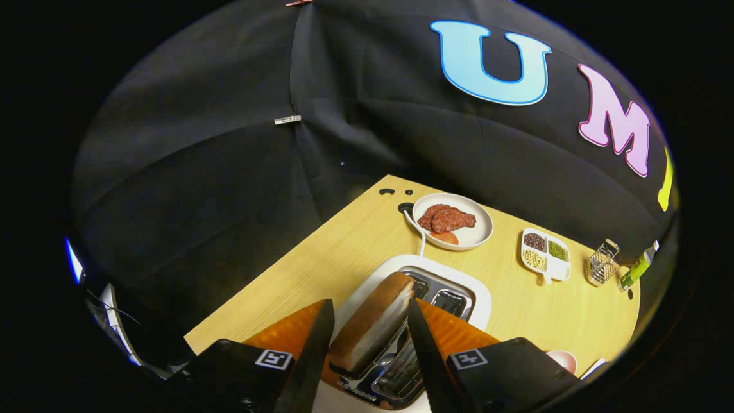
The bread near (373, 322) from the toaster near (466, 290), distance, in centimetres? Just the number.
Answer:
10.5
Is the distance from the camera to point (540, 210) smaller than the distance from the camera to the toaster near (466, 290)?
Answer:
no
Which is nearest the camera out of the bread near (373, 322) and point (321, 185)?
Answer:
bread near (373, 322)
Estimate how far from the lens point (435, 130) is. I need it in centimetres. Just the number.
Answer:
54.7
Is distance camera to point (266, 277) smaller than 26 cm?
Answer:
no
